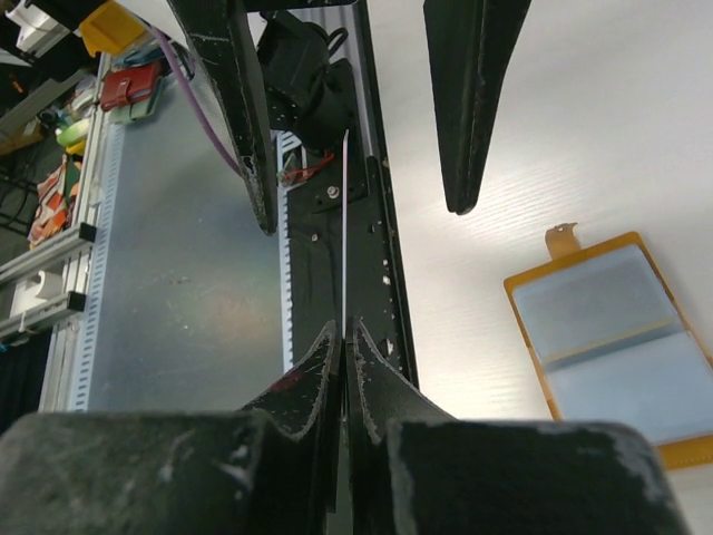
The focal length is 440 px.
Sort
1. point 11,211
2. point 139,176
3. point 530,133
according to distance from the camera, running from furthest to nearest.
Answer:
point 11,211 → point 139,176 → point 530,133

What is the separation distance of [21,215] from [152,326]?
131.09 inches

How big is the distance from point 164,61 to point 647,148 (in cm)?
75.0

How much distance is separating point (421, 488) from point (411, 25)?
56.8 cm

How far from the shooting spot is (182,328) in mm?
543

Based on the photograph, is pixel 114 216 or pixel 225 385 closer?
pixel 225 385

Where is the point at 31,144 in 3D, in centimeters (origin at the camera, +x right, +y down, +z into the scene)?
(-252.5, -98.7, 335.4)

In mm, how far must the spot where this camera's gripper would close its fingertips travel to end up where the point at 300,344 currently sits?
306

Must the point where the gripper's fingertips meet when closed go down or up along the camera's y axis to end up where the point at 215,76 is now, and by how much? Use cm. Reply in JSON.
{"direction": "up", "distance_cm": 6.8}

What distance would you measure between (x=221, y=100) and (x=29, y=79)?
3651mm

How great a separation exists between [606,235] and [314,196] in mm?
293

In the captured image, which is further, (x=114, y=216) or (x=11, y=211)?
(x=11, y=211)

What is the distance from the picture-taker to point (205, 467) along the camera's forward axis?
1.23 inches

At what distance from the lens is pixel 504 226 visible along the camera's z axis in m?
0.378

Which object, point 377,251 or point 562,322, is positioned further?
point 377,251

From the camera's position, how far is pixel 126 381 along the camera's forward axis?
1.861 ft

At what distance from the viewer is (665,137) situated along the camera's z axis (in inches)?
13.14

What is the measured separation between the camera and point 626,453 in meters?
0.033

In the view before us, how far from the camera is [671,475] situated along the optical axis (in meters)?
0.273

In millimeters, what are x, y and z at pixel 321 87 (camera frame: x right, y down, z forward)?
(-35, -183, 433)

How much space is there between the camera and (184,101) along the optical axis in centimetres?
70.6

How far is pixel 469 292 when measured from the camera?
376 mm

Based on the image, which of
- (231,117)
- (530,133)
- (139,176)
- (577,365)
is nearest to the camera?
(231,117)

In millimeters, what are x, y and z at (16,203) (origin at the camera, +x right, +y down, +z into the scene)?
(-2525, -503, 3200)

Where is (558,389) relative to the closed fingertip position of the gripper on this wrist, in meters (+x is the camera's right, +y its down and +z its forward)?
(0.148, 0.064, 0.160)

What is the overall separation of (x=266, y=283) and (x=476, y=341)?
0.802 ft

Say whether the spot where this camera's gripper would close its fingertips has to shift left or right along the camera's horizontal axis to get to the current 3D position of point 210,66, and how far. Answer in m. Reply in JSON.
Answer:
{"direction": "left", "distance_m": 0.032}
